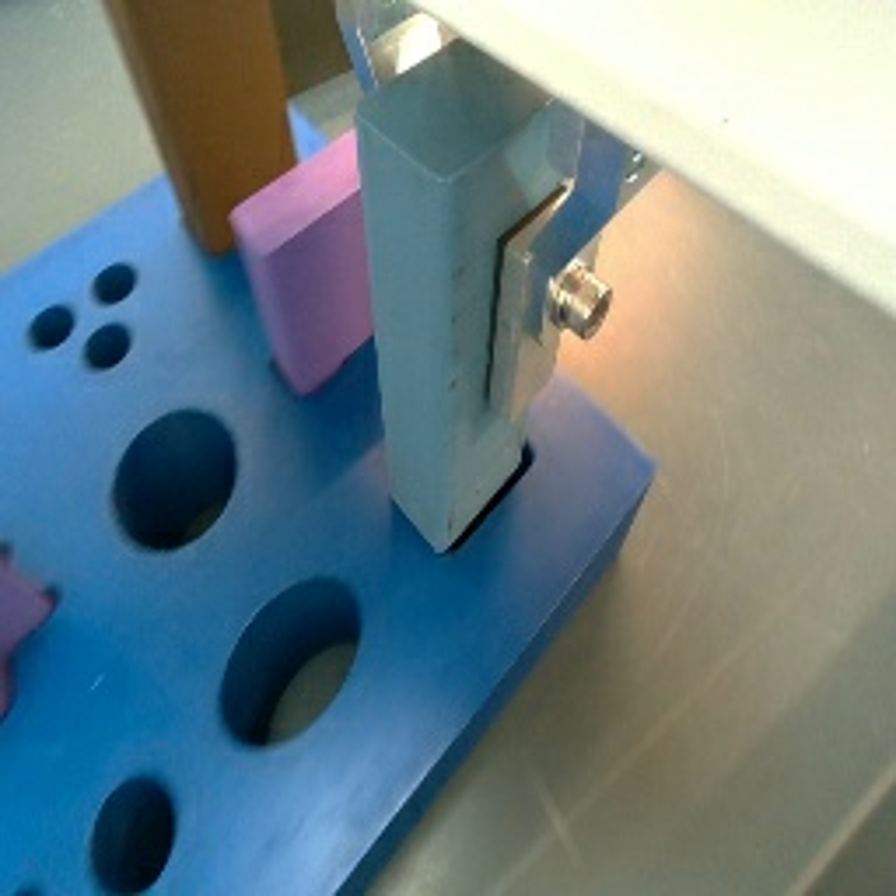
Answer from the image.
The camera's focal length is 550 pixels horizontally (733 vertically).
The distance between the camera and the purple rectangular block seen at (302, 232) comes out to 170 mm.
